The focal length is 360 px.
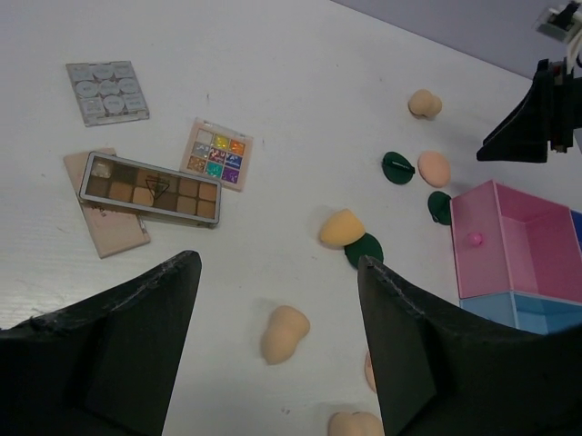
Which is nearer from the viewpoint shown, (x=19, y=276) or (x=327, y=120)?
(x=19, y=276)

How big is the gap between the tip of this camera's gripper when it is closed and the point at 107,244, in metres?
0.238

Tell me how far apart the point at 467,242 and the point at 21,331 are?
51.0 cm

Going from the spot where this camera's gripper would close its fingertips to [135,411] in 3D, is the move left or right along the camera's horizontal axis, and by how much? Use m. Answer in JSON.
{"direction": "left", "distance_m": 0.034}

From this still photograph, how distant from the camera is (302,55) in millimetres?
522

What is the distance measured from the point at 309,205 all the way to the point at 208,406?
0.239 metres

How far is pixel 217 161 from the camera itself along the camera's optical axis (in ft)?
1.319

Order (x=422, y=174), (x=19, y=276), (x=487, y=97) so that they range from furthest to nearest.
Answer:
(x=487, y=97) > (x=422, y=174) > (x=19, y=276)

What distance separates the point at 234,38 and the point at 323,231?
0.957ft

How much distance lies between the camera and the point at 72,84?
1.199ft

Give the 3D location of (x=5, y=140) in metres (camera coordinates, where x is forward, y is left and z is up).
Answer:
(0.325, 0.263, 0.075)

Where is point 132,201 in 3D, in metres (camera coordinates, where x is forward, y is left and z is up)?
(0.338, 0.151, 0.019)

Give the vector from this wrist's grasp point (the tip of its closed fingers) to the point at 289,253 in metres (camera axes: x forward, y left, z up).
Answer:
(0.252, -0.005, -0.020)

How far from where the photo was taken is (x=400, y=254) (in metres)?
0.465

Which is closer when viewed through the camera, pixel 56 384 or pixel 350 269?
pixel 56 384

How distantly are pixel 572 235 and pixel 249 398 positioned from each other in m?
0.503

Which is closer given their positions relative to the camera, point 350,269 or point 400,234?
point 350,269

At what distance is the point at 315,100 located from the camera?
50.1 centimetres

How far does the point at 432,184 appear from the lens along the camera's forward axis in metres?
0.533

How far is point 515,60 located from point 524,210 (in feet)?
1.316

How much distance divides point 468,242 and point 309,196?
230 millimetres

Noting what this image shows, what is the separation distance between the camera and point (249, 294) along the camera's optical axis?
1.205 ft

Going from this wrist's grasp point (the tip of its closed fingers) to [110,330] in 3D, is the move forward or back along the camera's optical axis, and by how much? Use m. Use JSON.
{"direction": "back", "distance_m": 0.071}

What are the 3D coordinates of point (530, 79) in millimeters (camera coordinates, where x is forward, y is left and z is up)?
(796, -540, 321)

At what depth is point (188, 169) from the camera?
1.262 feet

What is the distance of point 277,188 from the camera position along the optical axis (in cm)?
42.6

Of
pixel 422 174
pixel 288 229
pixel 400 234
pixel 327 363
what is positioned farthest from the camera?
pixel 422 174
